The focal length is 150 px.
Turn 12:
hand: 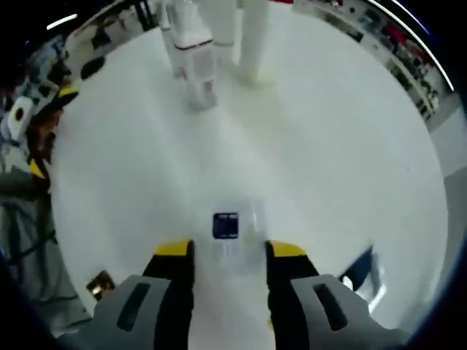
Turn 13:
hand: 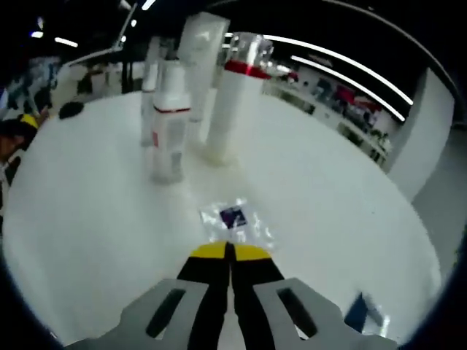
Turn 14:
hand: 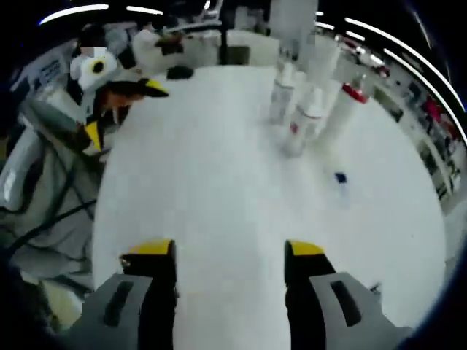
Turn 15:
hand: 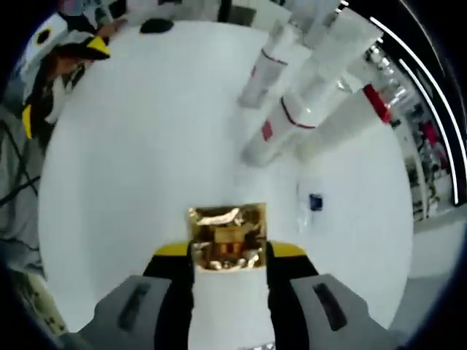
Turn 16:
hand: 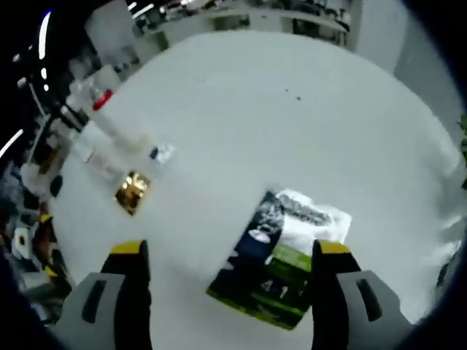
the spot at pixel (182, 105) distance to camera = 30.8 centimetres
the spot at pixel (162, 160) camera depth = 24.9 centimetres
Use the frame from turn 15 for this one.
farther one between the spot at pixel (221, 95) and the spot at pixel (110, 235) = the spot at pixel (221, 95)
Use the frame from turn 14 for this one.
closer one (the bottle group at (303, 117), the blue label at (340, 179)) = the bottle group
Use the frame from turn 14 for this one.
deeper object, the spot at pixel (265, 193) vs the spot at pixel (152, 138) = the spot at pixel (152, 138)
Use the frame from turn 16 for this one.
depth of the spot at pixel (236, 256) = 17.0 centimetres
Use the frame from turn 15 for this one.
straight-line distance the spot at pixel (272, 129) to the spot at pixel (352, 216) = 22.7 centimetres
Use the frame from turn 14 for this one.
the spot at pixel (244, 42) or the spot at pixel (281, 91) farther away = the spot at pixel (244, 42)
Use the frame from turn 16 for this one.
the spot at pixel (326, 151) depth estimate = 21.2 centimetres
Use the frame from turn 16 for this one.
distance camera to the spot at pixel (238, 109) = 27.4 centimetres
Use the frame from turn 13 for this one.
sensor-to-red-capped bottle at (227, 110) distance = 15.7 centimetres
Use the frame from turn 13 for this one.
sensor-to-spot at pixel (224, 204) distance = 17.2 centimetres
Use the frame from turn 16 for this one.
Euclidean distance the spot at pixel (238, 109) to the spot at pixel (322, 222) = 23.6 centimetres
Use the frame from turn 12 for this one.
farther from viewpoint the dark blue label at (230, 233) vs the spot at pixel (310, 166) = the spot at pixel (310, 166)
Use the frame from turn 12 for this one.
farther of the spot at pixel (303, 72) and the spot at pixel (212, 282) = the spot at pixel (303, 72)
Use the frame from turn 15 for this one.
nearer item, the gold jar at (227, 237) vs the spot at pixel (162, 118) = the gold jar at (227, 237)
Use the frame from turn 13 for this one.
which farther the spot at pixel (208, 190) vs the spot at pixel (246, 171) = the spot at pixel (246, 171)
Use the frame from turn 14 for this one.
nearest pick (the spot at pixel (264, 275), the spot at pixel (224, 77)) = the spot at pixel (264, 275)
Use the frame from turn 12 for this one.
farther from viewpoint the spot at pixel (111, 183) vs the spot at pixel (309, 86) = the spot at pixel (309, 86)
